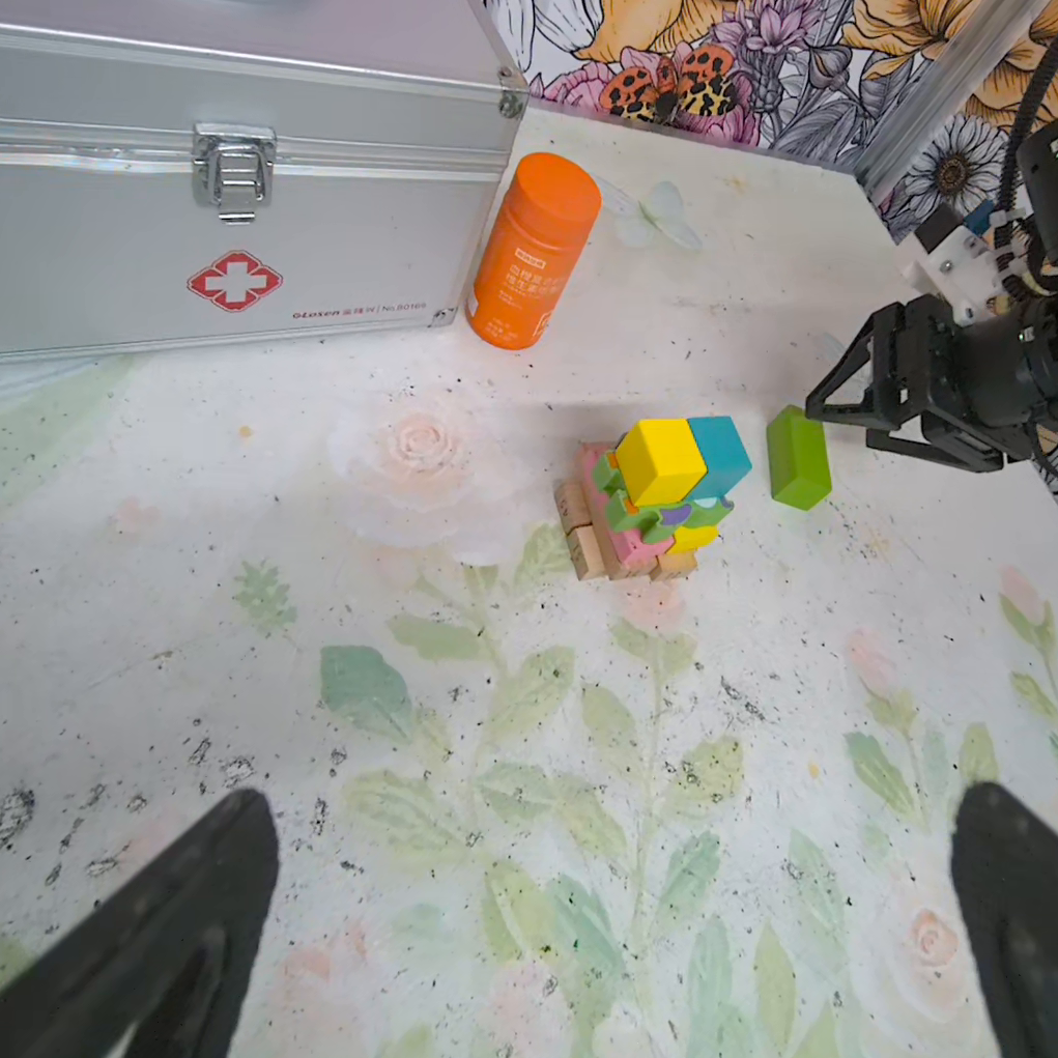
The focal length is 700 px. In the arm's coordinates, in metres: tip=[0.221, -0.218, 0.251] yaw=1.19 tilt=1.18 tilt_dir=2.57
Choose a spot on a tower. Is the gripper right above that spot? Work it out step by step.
Tower: at (660, 502)
Where the gripper would land: (350, 962)
Offset right in the image ≈ 0.102 m
Offset up in the image ≈ 0.176 m
Image right, in the arm's axes = (cos(yaw), sin(yaw)) = (cos(1.19), sin(1.19)) = (0.372, 0.928)
Image up, in the arm's axes = (-sin(yaw), cos(yaw)) = (-0.928, 0.372)
Move = offset right * image right + offset up * image up = 0.102 * (0.372, 0.928) + 0.176 * (-0.928, 0.372) = (-0.125, 0.160) m
Target = tip + move = (0.221, -0.218) + (-0.125, 0.160) = (0.096, -0.058) m
Length of the move = sqrt((-0.125)^2 + 0.160^2) = 0.203 m
Lined up (within 0.02 m)? 0.203 >= 0.02, so no
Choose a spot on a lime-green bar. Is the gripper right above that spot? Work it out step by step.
Lime-green bar: at (798, 460)
Where the gripper would land: (350, 962)
Offset right in the image ≈ 0.234 m
Offset up in the image ≈ 0.265 m
Image right, in the arm's axes = (cos(yaw), sin(yaw)) = (cos(1.19), sin(1.19)) = (0.372, 0.928)
Image up, in the arm's axes = (-sin(yaw), cos(yaw)) = (-0.928, 0.372)
Move = offset right * image right + offset up * image up = 0.234 * (0.372, 0.928) + 0.265 * (-0.928, 0.372) = (-0.159, 0.316) m
Target = tip + move = (0.221, -0.218) + (-0.159, 0.316) = (0.062, 0.098) m
Length of the move = sqrt((-0.159)^2 + 0.316^2) = 0.354 m
Lined up (within 0.02 m)? 0.354 >= 0.02, so no
